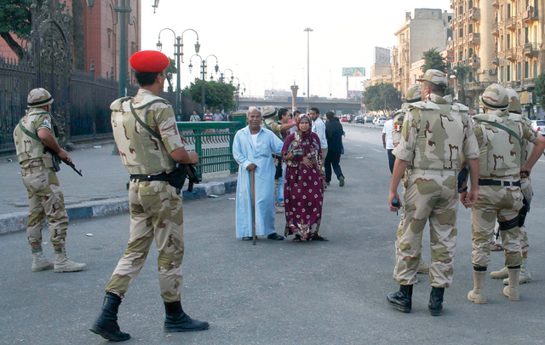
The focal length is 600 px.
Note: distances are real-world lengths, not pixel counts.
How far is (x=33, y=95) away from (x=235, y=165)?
8.30 m

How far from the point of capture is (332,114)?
13797 mm

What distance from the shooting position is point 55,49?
65.8 feet

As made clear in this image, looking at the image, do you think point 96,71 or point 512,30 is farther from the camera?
point 512,30

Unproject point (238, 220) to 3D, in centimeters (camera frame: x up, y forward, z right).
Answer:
(-58, 732, -41)

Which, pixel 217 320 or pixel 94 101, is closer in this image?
pixel 217 320

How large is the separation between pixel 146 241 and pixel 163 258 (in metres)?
0.17

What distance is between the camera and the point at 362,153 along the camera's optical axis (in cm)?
2469

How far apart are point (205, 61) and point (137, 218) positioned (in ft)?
140

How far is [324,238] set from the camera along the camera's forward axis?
24.0 ft

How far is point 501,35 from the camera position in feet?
219

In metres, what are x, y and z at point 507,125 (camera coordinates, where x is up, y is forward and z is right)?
(0.38, 4.91, 1.91)

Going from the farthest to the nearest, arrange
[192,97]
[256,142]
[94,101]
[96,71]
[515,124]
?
1. [192,97]
2. [96,71]
3. [94,101]
4. [256,142]
5. [515,124]

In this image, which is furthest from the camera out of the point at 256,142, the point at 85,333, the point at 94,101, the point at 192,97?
the point at 192,97

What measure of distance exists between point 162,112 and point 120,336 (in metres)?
1.47

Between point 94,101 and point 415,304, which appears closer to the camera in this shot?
point 415,304

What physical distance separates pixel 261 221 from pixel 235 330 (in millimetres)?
3271

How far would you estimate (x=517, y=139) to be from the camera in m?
4.90

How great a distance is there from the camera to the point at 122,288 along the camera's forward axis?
3.90m

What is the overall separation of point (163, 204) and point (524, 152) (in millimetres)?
3297

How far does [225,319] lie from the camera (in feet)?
14.3

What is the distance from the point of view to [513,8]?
62.2 metres

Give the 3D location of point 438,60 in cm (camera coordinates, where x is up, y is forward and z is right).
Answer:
(1440, 7719, 2133)
